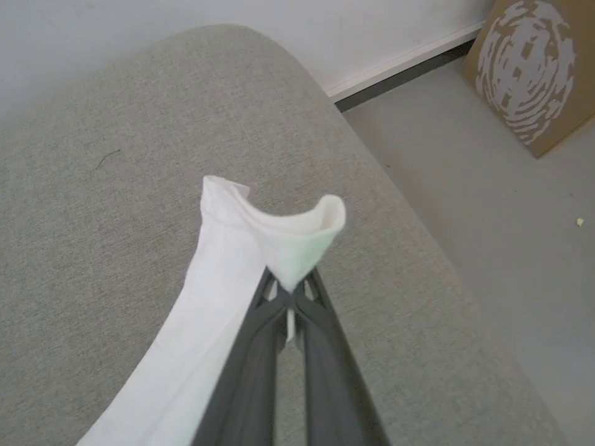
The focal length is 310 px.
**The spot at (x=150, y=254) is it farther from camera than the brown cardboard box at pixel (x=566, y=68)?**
No

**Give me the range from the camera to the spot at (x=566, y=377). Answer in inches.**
16.8

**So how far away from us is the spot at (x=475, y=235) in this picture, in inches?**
19.8

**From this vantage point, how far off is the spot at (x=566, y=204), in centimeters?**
51.3

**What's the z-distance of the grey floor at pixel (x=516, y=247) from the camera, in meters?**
0.494

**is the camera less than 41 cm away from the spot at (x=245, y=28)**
Yes

